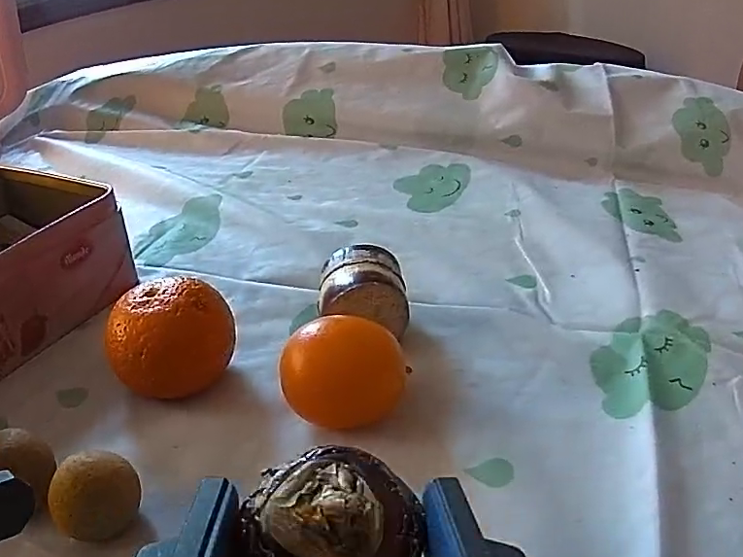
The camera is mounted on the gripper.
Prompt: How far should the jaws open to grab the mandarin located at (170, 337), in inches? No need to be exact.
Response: 2 inches

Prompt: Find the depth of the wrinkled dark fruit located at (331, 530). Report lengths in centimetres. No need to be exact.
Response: 10 centimetres

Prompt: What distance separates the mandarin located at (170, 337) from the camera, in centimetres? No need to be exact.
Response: 19 centimetres

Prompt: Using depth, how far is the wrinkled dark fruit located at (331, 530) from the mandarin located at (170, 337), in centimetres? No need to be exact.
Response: 11 centimetres

